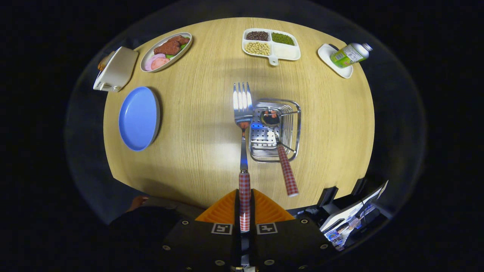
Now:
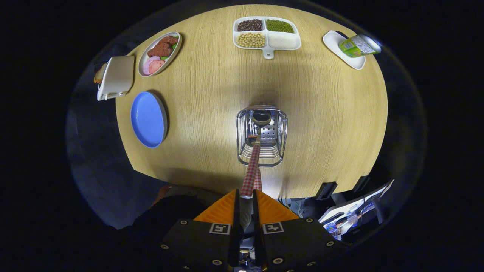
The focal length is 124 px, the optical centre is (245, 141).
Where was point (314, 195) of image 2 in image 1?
[316, 202]
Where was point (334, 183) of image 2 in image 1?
[335, 187]
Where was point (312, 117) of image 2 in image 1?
[311, 120]
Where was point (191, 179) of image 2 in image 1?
[177, 192]
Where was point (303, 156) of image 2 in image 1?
[304, 160]
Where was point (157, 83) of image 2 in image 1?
[157, 80]
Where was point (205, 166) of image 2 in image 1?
[196, 175]
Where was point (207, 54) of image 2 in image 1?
[215, 57]
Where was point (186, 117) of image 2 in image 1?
[183, 117]
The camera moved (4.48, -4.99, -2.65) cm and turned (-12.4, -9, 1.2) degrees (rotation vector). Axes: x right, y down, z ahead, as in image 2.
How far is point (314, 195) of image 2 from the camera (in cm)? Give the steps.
Match in image 1: (316, 202)
Lens distortion: too large to triangulate
Depth: about 33.4 cm
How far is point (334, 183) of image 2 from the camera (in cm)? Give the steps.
Match in image 1: (335, 187)
Lens distortion: too large to triangulate
Depth: about 29.6 cm
